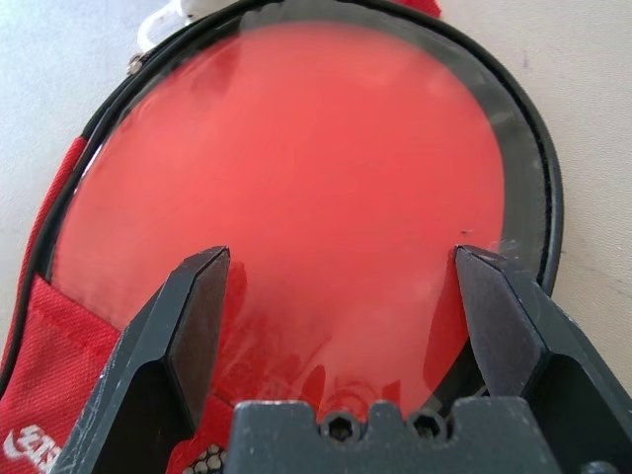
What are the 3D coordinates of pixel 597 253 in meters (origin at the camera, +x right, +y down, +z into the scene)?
(0.102, 0.006, 0.137)

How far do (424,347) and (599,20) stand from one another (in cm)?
16.2

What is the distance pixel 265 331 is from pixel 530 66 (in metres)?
0.155

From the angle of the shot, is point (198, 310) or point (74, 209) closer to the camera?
point (198, 310)

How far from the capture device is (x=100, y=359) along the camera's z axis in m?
0.131

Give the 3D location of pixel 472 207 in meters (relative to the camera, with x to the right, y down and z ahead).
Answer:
(0.058, -0.010, 0.140)

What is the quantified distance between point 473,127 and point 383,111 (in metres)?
0.035

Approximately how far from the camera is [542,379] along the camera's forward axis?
0.079 metres

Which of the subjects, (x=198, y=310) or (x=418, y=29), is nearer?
(x=198, y=310)

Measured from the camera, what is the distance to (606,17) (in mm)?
167

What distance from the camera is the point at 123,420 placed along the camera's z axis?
0.066 m

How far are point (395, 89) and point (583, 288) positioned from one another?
3.97 inches

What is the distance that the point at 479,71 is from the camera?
0.511 feet

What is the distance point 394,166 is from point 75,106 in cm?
16.2

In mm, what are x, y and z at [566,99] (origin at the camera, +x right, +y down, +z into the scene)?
(104, -56, 157)

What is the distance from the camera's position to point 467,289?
0.380 feet

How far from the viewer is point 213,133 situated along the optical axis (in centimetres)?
15.6

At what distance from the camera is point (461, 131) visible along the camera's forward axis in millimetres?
149

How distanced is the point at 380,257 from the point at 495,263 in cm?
4.1

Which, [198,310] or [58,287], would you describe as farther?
[58,287]

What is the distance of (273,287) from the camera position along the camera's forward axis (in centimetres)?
13.6
